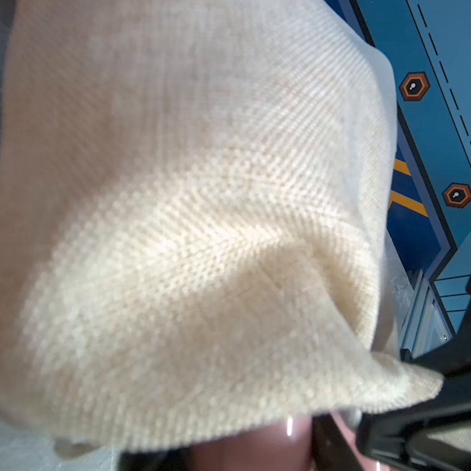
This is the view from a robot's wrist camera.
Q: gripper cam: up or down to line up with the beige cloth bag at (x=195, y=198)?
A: up
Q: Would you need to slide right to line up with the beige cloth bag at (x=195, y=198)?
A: nope
